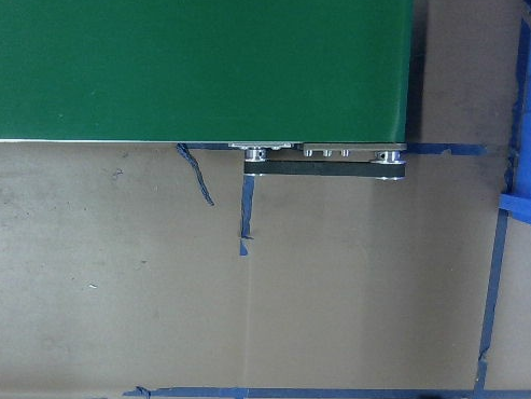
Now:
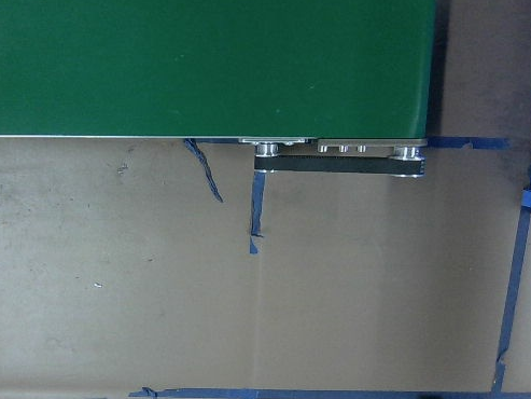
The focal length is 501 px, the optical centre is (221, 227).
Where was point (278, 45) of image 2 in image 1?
[265, 55]
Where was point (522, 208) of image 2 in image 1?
[500, 211]
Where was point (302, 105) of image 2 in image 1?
[288, 111]
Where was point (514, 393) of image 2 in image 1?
[496, 390]
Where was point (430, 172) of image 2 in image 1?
[411, 176]
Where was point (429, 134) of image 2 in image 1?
[409, 140]
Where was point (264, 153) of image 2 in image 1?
[253, 158]
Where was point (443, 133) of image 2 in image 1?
[423, 139]
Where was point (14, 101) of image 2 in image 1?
[15, 107]
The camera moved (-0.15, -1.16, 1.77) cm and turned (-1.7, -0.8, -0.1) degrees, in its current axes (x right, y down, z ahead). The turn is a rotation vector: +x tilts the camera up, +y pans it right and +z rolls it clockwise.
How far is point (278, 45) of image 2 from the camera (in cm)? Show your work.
Match in image 1: (265, 55)
Lens distortion: small
Corrected for the turn = (265, 55) rotated by (1.7, 0.8, 0.1) degrees = (273, 38)
Disparity in y = 38 − 45 = -7 px, too small to triangulate
Depth by eye ≈ 34.5 cm
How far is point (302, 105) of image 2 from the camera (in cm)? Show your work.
Match in image 1: (288, 111)
Lens distortion: small
Corrected for the turn = (288, 111) rotated by (1.7, 0.8, 0.1) degrees = (296, 95)
Disparity in y = 95 − 105 = -10 px
Pixels from centre = 95 − 227 = -132 px
Depth = (focal length × move down − pixels from centre × move ahead) / disparity = (501 × (-1.16) − (-132) × 1.77) / (-10) = (-581.16 − (-233.64)) / (-10) = -347.52 / (-10) = 34.8 cm
